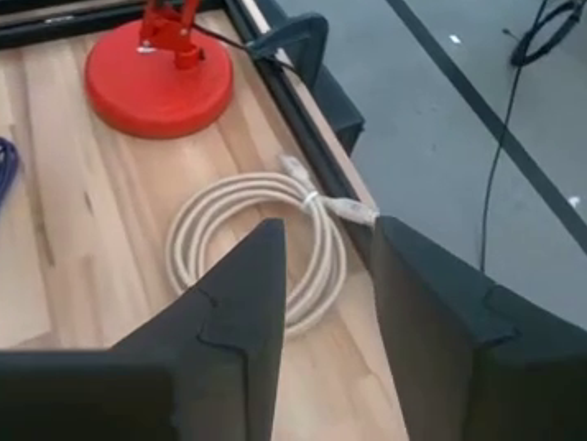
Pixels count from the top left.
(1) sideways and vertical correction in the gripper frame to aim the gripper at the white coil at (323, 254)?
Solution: 2.2 cm right, 18.2 cm down
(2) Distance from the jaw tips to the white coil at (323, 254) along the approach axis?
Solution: 28.7 cm
